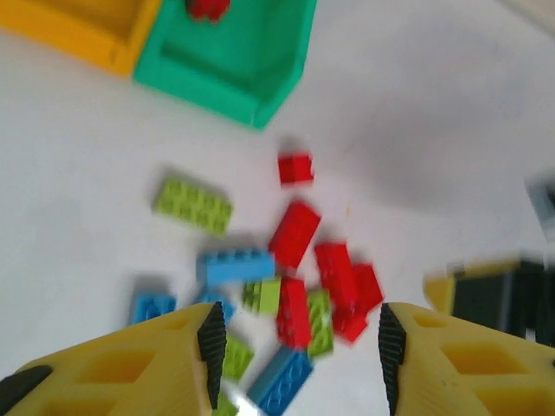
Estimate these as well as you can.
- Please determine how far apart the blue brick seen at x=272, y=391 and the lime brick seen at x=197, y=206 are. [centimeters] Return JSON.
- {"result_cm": 18.4}
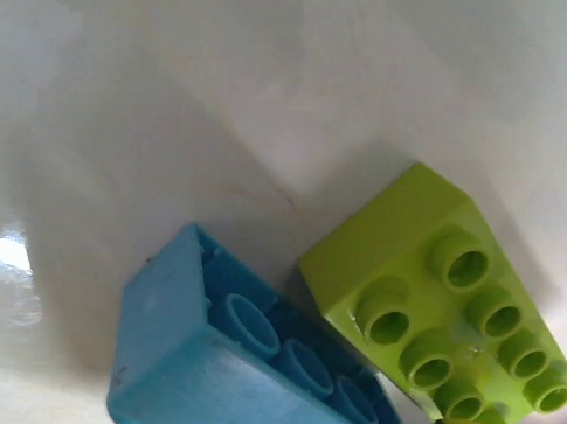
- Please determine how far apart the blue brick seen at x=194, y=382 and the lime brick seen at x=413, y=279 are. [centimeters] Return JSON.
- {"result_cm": 4.0}
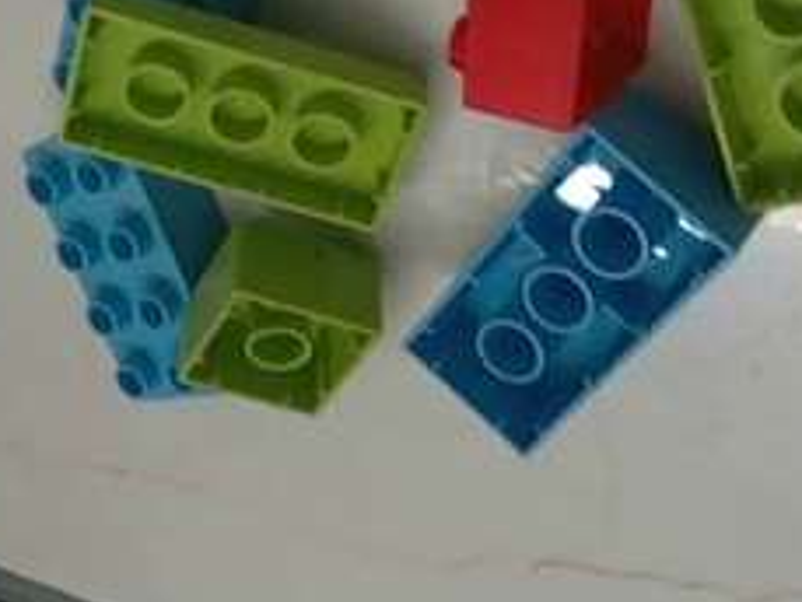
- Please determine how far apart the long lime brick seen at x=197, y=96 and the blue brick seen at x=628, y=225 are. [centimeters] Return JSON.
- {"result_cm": 8.3}
